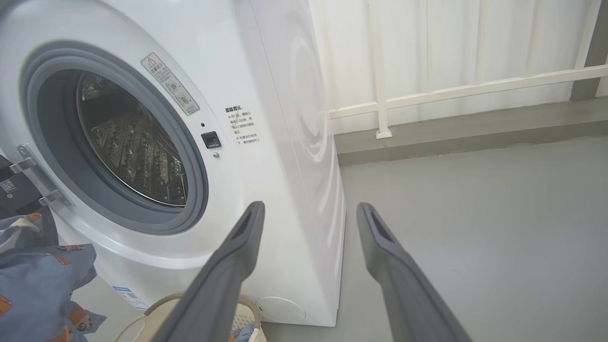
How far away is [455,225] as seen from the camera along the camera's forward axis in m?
0.682

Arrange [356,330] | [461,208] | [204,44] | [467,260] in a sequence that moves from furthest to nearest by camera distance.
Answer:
[461,208], [467,260], [356,330], [204,44]

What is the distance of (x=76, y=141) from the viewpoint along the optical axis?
17.87 inches

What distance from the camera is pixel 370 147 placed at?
43.78 inches

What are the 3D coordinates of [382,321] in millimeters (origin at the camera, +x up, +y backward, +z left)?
(-291, -511, -176)

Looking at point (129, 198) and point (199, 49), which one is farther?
point (129, 198)

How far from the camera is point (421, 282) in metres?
0.069

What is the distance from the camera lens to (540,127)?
0.877m

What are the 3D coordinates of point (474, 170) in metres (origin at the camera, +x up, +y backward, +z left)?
(0.073, -0.870, -0.652)

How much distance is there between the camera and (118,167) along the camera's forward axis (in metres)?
0.534

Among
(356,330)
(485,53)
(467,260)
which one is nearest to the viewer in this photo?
(356,330)

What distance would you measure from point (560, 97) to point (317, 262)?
1.410 meters

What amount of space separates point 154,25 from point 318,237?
374 millimetres

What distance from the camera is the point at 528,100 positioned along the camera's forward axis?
1035 millimetres

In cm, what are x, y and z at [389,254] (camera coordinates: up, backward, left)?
(-2.2, -7.8, -2.9)

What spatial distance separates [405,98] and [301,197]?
37.69 inches

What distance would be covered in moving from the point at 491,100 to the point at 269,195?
1281mm

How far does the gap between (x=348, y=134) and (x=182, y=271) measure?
106.9 cm

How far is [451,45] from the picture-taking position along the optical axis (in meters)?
0.946

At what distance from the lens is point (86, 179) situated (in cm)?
46.1

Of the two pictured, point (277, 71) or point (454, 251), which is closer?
point (277, 71)

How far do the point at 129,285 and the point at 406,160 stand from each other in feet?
3.626

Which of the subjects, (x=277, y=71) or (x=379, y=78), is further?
(x=379, y=78)
